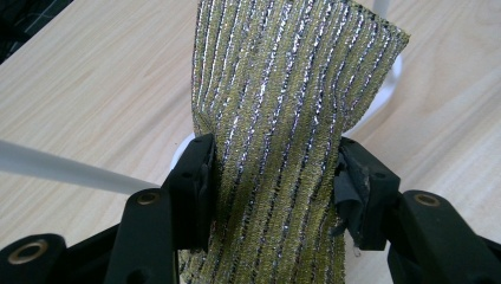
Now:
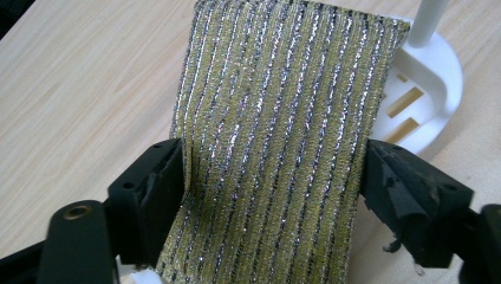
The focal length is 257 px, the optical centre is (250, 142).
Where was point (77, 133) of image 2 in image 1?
[109, 108]
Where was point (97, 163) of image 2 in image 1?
[127, 132]
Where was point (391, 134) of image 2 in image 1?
hidden
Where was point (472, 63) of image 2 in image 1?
[408, 57]
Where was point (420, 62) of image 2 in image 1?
hidden
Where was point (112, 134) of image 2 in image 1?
[141, 109]
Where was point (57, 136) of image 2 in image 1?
[90, 112]
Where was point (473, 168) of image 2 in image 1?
[409, 124]
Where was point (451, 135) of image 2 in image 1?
[396, 103]
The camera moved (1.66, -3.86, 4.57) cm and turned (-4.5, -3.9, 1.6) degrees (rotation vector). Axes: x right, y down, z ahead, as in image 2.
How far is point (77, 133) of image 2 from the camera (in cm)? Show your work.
Match in image 1: (109, 108)
Lens distortion: small
With the camera's turn undone = (109, 108) rotated by (4.5, 3.9, -1.6) degrees = (128, 92)
Disparity in x = 128 - 77 = 51 px
Pixels from centre = 128 - 250 = -122 px
Depth = (focal length · move right - pixels from centre · move ahead) / disparity = (257 · 1.66 - (-122) · 4.57) / 51 = (426.62 - (-557.54)) / 51 = 984.16 / 51 = 19.3 cm
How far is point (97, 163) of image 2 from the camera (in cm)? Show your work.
Match in image 1: (127, 132)
Lens distortion: small
With the camera's turn undone = (127, 132) rotated by (4.5, 3.9, -1.6) degrees = (147, 115)
Disparity in x = 147 - 97 = 50 px
Pixels from centre = 147 - 250 = -103 px
Depth = (focal length · move right - pixels from centre · move ahead) / disparity = (257 · 1.66 - (-103) · 4.57) / 50 = (426.62 - (-470.71)) / 50 = 897.33 / 50 = 17.9 cm
